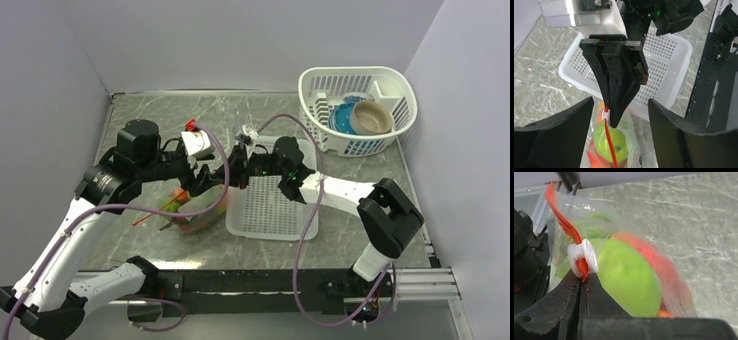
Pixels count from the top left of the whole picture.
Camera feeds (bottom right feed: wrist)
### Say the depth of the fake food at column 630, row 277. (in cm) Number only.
17

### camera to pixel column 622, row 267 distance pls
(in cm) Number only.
17

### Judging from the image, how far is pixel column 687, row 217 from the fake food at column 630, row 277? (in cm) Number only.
38

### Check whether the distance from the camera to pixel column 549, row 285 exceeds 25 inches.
No.

